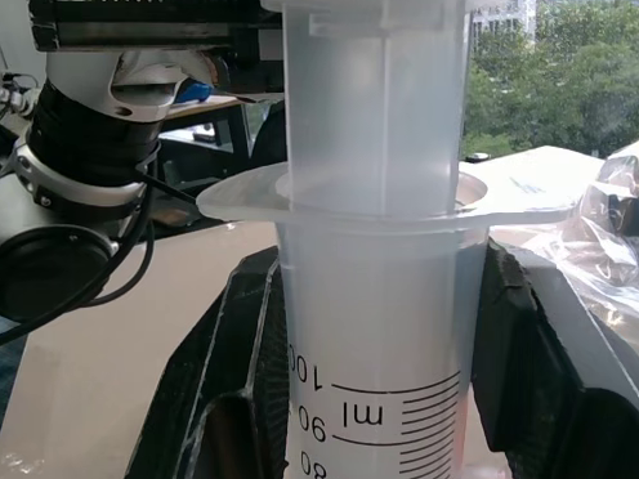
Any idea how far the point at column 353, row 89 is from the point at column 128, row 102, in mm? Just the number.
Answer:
186
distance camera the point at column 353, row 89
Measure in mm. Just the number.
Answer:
68
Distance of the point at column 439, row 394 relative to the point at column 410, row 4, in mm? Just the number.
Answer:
59
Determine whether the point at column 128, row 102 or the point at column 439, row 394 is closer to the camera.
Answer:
point at column 439, row 394
